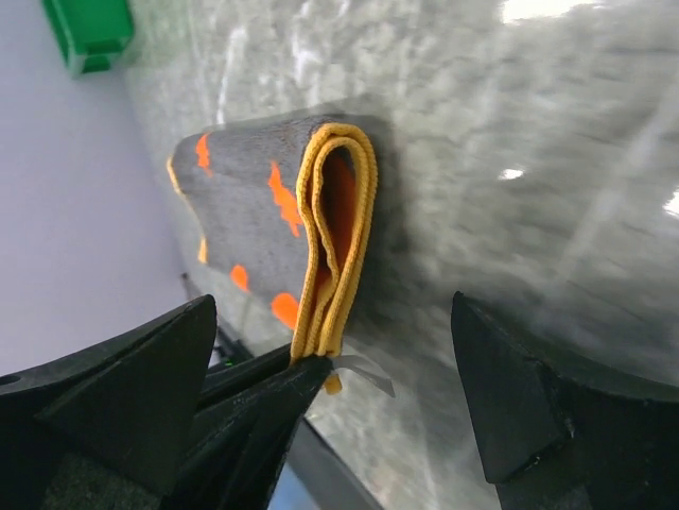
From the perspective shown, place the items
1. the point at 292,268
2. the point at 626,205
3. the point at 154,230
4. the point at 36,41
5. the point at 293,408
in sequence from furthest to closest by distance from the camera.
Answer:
1. the point at 154,230
2. the point at 36,41
3. the point at 292,268
4. the point at 293,408
5. the point at 626,205

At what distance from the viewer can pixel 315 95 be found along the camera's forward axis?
0.184m

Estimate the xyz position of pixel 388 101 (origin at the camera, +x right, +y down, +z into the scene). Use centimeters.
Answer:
(1.4, -5.3, 14.6)

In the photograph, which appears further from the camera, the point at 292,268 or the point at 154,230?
the point at 154,230

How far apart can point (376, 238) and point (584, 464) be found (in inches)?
4.92

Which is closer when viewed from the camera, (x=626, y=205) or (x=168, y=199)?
(x=626, y=205)

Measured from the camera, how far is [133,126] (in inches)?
25.64

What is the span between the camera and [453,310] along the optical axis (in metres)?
0.151

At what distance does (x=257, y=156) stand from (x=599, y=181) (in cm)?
16.7

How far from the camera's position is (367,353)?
228mm

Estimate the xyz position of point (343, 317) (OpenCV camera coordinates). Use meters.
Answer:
(-0.002, 0.026, 0.172)

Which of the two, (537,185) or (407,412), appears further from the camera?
(407,412)

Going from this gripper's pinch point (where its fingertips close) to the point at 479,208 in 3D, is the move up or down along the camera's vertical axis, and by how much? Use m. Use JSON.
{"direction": "up", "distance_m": 0.032}

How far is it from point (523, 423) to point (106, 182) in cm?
71.6

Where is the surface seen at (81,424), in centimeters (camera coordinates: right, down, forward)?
(-4.8, 3.1, 7.5)

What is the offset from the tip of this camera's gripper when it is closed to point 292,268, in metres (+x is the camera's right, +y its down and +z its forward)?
(-0.027, -0.010, 0.093)

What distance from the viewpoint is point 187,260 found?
26.16 inches

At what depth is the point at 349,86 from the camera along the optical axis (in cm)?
16.1

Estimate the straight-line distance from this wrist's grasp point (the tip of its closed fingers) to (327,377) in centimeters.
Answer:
5.3

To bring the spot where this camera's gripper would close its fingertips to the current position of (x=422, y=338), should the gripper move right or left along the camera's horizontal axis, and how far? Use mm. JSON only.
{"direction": "right", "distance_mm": 37}

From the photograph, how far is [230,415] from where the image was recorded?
15.2 centimetres

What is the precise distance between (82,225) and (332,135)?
0.650m

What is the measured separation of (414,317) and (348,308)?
2.9 centimetres

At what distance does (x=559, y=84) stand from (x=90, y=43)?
0.470 metres

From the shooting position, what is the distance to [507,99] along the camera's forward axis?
0.107m

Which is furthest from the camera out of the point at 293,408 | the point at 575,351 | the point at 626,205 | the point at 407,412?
the point at 407,412

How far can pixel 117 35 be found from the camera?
423mm
